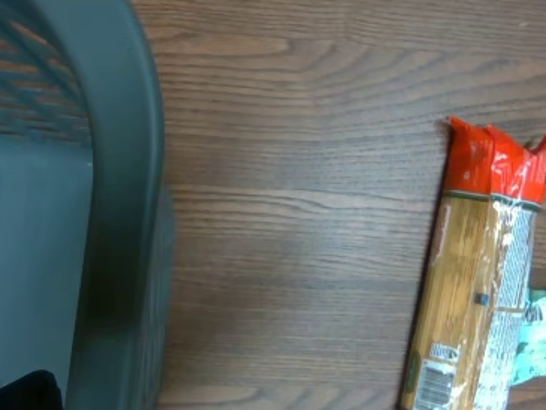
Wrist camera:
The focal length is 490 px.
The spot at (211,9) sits 40.2 cm from the camera.
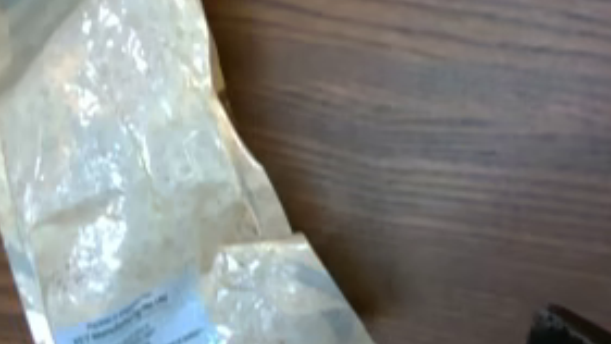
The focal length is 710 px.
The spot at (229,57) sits 28.6 cm from the camera.
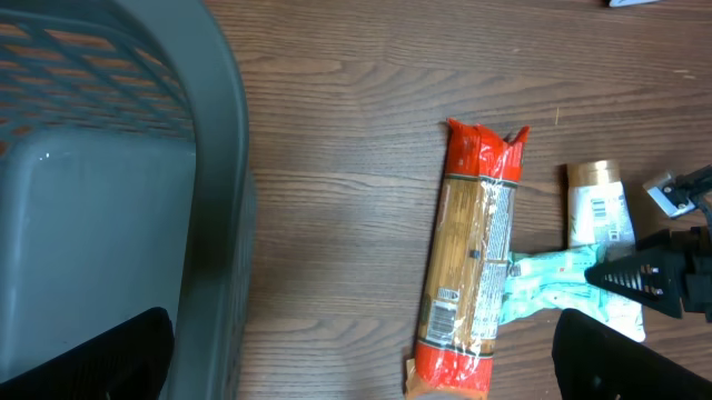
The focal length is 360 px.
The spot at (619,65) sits 42.2 cm from the camera.
